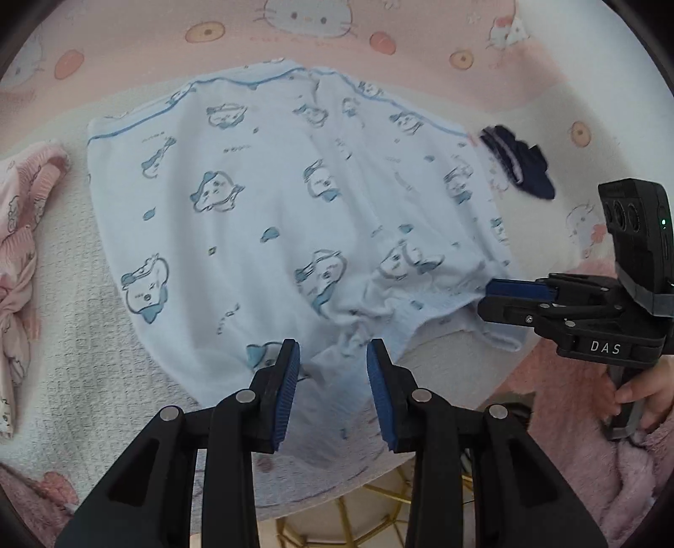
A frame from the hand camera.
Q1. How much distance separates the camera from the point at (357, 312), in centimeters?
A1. 15.0

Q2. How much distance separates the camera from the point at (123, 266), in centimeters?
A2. 12.0

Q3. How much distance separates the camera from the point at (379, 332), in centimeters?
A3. 15.3

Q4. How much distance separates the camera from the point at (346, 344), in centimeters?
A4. 14.4

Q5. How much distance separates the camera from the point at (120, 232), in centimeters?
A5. 12.6

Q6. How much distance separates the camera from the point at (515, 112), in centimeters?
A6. 40.7

